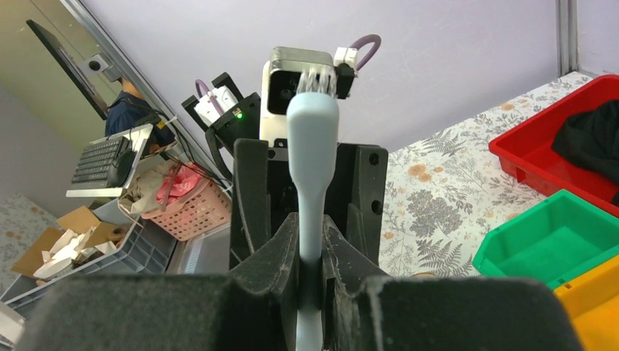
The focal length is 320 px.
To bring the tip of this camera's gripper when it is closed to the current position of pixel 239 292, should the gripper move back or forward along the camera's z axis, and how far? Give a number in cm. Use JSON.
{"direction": "back", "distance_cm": 11.6}

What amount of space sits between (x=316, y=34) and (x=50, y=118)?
1781 millimetres

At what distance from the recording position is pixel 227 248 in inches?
37.11

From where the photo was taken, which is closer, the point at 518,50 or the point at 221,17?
the point at 221,17

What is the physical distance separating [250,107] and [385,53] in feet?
2.099

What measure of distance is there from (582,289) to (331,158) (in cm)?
48.6

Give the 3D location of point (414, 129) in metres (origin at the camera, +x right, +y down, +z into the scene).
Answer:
(0.306, -0.149, 0.941)

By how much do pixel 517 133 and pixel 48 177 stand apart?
224.3 centimetres

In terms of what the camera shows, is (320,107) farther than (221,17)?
No

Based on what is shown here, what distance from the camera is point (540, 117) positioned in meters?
0.643

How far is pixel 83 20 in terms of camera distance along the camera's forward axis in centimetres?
70.9

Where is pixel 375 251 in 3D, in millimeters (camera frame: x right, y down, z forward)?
(38, 44, 192)

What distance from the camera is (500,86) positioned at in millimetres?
884

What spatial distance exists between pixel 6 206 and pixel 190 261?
1.314m

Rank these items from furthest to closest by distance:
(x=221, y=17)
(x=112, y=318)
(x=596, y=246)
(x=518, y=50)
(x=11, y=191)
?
(x=11, y=191), (x=518, y=50), (x=221, y=17), (x=596, y=246), (x=112, y=318)

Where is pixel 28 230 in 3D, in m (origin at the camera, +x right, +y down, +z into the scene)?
(-1.481, 0.268, 1.630)

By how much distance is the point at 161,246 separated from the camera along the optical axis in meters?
1.055

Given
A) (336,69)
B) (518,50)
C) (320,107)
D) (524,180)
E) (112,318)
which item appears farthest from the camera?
(518,50)

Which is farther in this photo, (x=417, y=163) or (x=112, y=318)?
(x=417, y=163)

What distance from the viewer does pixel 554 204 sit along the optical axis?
0.498 m

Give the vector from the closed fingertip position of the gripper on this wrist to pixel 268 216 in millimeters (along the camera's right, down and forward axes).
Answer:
(-26, 4, 44)

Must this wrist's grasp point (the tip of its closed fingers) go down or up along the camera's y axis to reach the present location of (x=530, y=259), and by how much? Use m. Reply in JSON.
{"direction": "down", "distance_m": 0.116}

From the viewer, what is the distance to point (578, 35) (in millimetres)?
783

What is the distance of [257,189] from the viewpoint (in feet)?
0.637

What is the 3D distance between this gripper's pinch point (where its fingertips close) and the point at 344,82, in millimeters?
103

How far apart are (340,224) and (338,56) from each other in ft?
0.380

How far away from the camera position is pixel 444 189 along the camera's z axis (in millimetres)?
722
